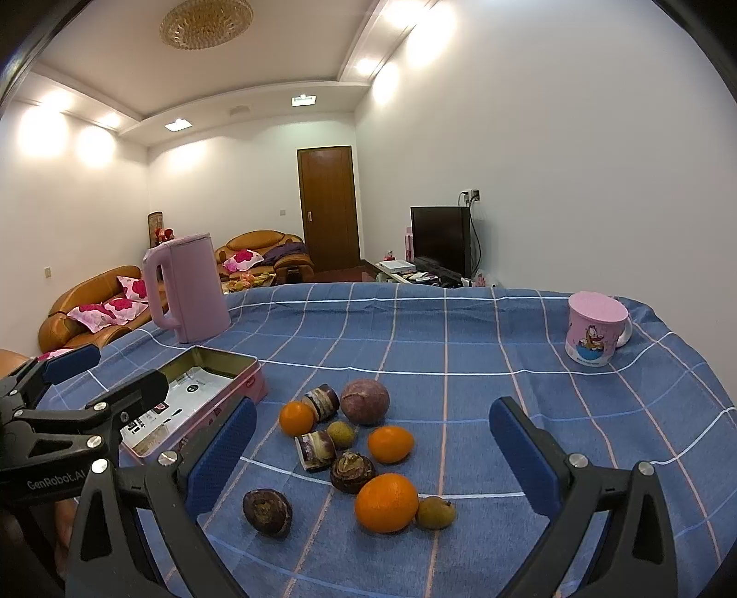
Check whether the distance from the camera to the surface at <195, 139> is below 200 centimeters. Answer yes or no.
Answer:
No
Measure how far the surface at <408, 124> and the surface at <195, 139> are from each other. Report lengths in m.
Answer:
It's about 3.532 meters.
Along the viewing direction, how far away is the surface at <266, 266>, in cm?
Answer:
The surface at <266, 266> sits about 337.6 centimeters away.
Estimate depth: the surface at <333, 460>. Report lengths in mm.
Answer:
225 millimeters from the camera.
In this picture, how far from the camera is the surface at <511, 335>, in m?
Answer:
0.430 meters.
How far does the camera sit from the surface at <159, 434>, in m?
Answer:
Its depth is about 0.251 meters.
